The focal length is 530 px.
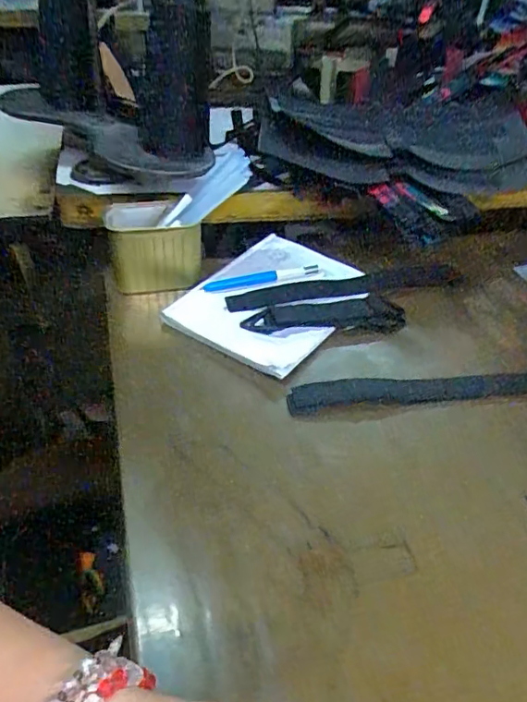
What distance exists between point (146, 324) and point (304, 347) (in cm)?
17.8

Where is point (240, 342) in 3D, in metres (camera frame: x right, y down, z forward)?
(-0.022, -0.009, 0.519)

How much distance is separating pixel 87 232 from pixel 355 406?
338mm

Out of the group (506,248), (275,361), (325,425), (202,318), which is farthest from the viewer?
(506,248)

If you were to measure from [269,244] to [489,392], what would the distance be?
288 millimetres

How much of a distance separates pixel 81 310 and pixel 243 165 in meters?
0.28

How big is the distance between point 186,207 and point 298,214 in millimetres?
190

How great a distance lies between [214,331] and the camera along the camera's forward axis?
538 millimetres

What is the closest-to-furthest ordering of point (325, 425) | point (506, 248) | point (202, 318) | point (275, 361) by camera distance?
point (325, 425) < point (275, 361) < point (202, 318) < point (506, 248)

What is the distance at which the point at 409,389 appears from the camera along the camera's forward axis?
0.48 metres

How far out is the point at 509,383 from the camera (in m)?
0.49

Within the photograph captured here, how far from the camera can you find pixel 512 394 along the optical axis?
0.49 metres

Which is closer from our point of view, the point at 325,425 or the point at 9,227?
the point at 325,425

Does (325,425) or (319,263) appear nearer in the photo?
(325,425)

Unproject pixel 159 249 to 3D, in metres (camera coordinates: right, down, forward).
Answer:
(-0.115, -0.112, 0.592)

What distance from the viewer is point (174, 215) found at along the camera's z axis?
529mm

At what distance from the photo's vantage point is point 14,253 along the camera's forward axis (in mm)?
595

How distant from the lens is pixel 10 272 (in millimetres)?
616

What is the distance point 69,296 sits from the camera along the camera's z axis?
2.109ft

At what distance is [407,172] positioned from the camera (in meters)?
0.57

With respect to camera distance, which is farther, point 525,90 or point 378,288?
point 525,90

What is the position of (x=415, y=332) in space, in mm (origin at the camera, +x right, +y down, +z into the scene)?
(152, -19, 536)

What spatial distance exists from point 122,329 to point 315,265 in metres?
0.23
